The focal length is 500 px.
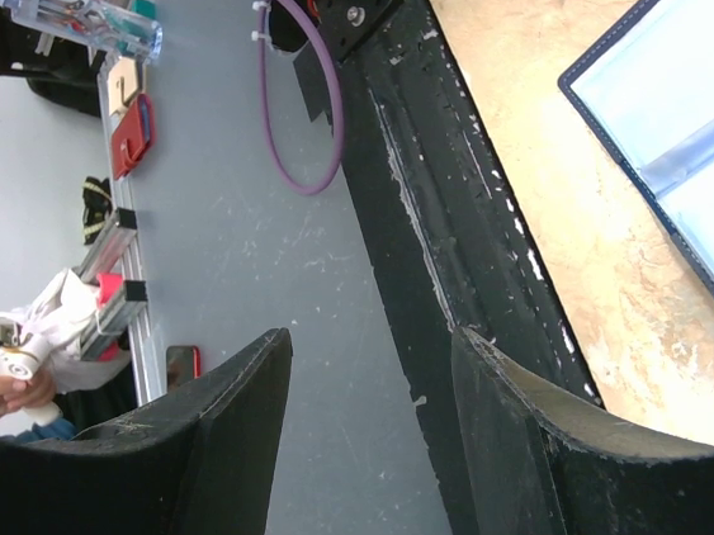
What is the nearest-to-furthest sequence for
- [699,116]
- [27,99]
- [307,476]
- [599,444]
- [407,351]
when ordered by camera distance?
[599,444]
[699,116]
[407,351]
[307,476]
[27,99]

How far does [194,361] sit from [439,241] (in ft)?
1.097

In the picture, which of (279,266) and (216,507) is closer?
(216,507)

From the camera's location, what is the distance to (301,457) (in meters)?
0.398

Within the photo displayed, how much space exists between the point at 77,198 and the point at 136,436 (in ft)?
9.170

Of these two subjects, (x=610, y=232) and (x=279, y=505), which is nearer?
(x=610, y=232)

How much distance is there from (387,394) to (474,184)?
148mm

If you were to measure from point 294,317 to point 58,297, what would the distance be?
23.31 inches

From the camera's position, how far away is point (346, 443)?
360mm

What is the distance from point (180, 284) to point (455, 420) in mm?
395

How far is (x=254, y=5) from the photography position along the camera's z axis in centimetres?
46.8

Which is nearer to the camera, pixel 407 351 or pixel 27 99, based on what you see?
pixel 407 351

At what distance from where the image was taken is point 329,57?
1.263ft

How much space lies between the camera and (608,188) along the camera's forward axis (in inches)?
9.39

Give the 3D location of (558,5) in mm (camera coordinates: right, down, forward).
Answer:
(107, -138, 261)

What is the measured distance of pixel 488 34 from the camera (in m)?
0.293

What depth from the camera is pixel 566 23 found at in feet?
0.843

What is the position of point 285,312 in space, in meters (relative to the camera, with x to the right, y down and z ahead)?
(-0.059, 0.038, 0.421)

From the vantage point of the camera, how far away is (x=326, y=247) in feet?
1.265

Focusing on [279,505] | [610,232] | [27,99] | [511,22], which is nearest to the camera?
[610,232]

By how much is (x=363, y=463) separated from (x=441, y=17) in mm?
303

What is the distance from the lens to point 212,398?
0.089 m

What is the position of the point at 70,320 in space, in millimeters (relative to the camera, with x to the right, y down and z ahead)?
(-451, 83, 791)
